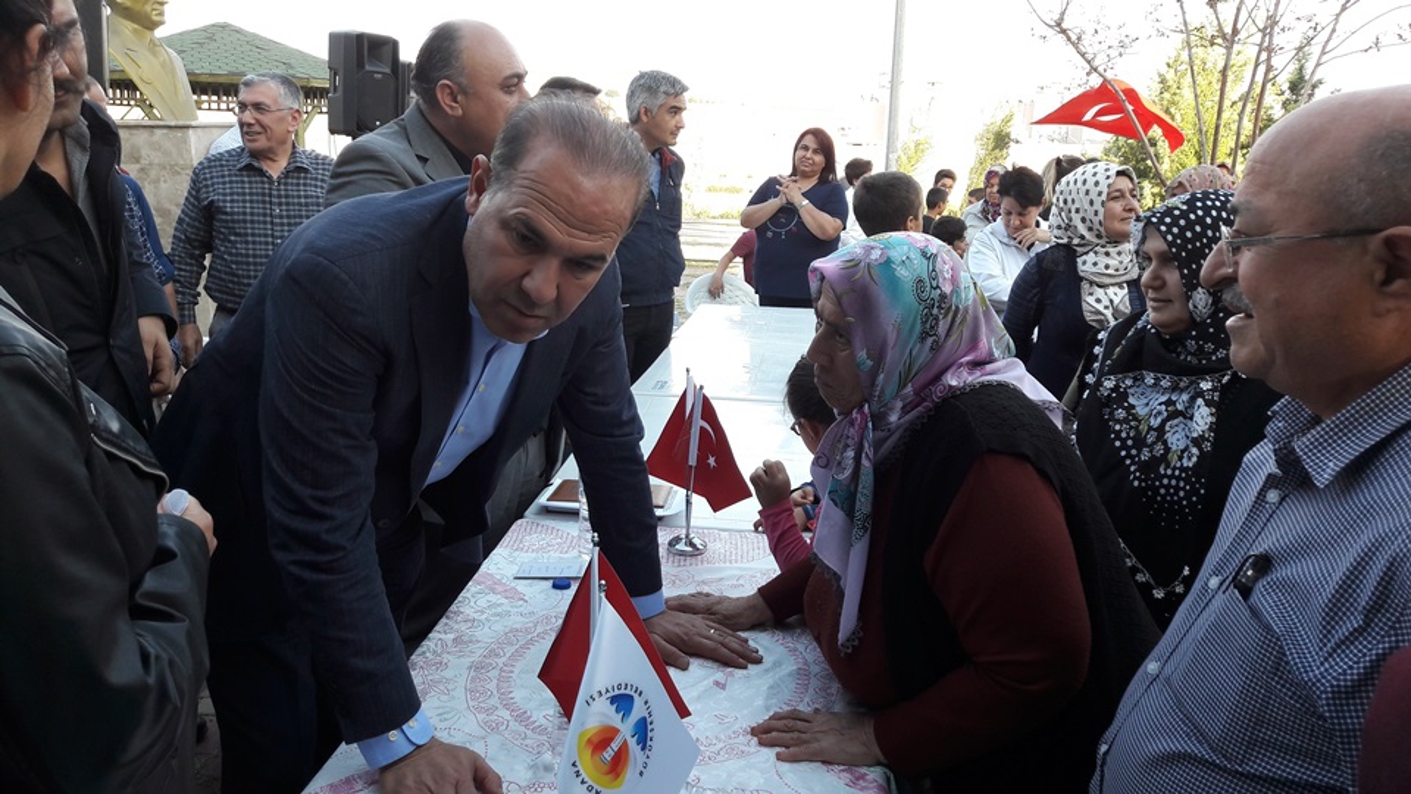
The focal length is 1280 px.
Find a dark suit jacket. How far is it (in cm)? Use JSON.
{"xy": [375, 435], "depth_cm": 158.4}
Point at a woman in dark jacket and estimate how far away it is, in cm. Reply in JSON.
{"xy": [1170, 405], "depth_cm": 207.2}
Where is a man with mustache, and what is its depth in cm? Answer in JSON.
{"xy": [653, 224], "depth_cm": 402.6}
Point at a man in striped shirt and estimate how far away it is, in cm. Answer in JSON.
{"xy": [244, 205], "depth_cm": 367.2}
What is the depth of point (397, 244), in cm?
152.1
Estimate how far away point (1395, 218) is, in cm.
122.1
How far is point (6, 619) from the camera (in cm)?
106.4
